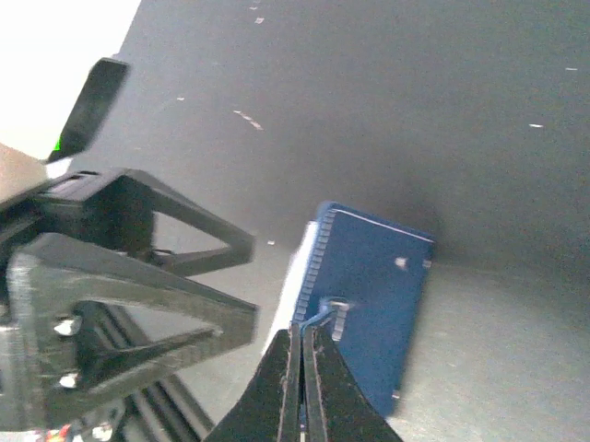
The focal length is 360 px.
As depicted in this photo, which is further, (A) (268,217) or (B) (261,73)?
(B) (261,73)

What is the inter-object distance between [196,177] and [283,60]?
131 millimetres

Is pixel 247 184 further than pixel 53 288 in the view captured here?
Yes

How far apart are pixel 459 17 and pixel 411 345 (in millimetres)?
202

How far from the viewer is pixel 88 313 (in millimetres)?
125

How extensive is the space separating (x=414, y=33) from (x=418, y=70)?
0.03 m

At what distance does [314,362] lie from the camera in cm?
7.3

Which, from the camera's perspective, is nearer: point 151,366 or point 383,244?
point 151,366

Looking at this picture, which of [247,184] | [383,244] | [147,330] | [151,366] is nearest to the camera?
[151,366]

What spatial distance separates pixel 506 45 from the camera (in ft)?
0.67

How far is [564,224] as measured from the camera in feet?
0.56

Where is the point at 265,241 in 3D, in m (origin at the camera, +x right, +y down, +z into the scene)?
(-0.019, 0.015, 0.274)

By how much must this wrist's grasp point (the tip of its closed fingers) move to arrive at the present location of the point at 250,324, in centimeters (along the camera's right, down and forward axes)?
(-1.9, 0.6, 4.3)

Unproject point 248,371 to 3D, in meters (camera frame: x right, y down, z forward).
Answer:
(-0.031, 0.108, 0.260)

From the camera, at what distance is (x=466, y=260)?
191 mm

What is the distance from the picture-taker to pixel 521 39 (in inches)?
7.86

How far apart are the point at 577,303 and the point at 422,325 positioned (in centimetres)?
7.1

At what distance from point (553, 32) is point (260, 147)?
20.2 centimetres

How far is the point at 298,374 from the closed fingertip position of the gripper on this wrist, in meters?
0.03

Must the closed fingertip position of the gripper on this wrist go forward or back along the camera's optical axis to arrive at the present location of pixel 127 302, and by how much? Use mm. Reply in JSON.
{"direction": "forward", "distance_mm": 22}

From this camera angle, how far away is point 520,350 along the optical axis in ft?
0.56

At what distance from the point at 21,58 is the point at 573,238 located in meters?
0.24

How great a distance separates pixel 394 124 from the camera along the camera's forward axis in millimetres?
233

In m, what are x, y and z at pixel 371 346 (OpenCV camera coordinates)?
(0.041, 0.063, 0.183)

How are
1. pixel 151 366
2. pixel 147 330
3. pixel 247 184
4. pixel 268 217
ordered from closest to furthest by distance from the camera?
pixel 151 366 → pixel 268 217 → pixel 247 184 → pixel 147 330

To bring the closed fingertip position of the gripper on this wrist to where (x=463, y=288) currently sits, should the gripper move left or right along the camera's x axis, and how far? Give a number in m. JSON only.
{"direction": "right", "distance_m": 0.088}

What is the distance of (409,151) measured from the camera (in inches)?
8.77
